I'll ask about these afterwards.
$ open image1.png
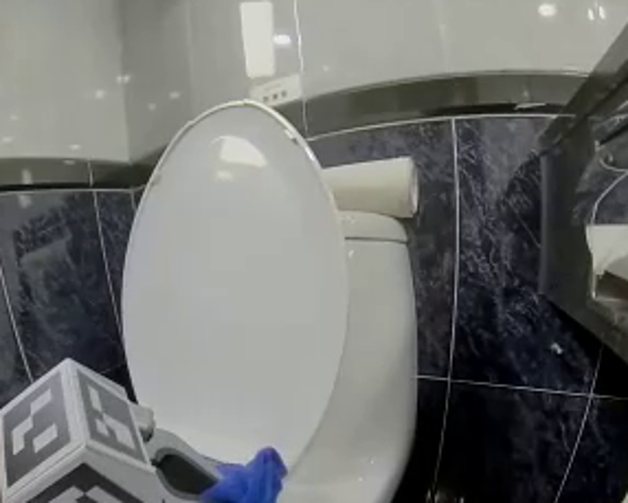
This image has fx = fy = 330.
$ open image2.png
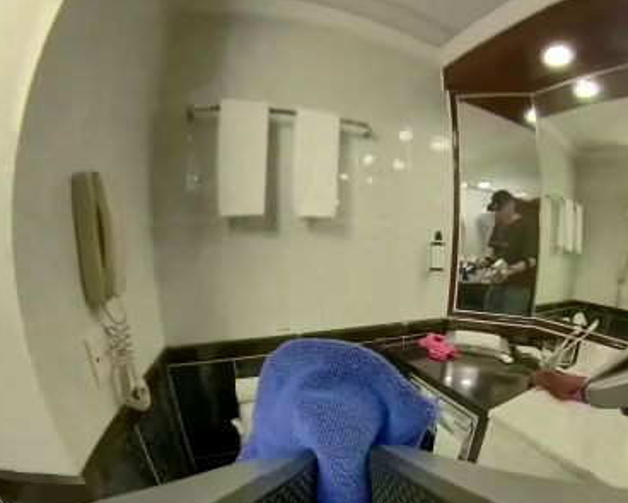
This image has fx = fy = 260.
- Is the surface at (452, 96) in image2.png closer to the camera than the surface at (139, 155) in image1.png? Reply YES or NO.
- NO.
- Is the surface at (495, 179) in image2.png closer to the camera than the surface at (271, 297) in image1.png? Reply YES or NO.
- NO.
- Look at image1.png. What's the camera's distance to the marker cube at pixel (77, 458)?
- 107 mm.
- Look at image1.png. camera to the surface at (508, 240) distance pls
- 467 mm.
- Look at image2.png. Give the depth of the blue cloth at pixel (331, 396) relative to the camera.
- 90 mm.
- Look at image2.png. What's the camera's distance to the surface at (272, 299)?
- 864 mm.
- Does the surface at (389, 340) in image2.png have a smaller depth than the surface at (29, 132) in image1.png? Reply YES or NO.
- NO.
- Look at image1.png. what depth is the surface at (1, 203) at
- 485 mm.
